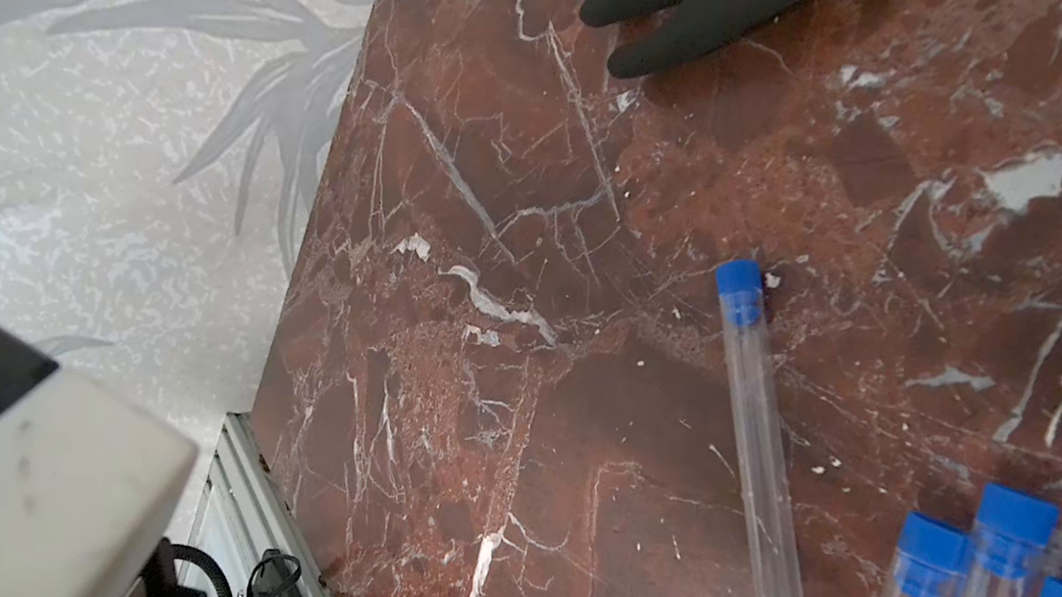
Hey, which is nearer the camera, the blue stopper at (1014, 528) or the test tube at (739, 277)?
the blue stopper

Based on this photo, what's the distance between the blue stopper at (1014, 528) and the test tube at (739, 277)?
0.107 m

